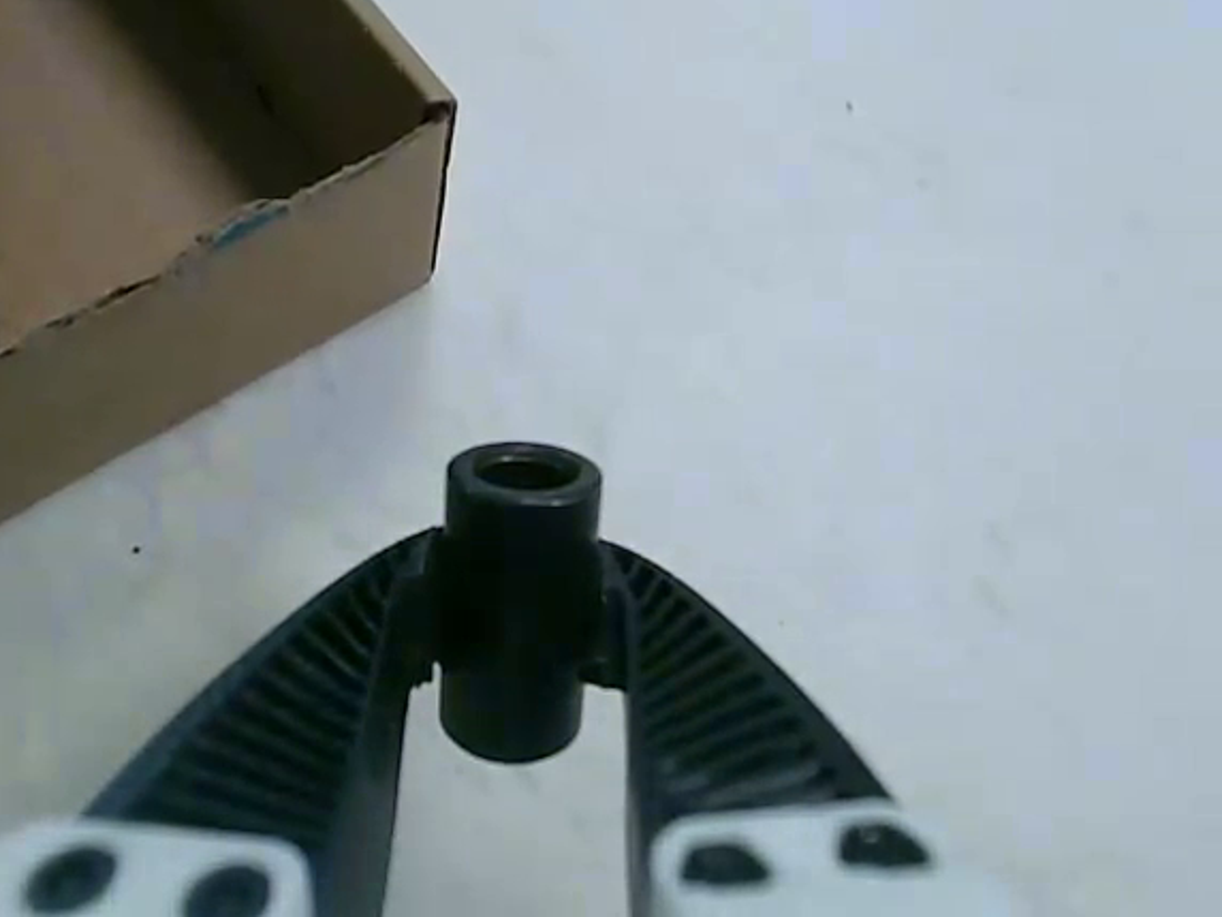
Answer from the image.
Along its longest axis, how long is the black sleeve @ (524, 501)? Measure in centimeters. about 4.2 centimeters
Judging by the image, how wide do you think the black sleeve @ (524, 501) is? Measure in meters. about 0.021 meters
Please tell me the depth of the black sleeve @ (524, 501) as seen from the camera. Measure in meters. about 0.117 meters
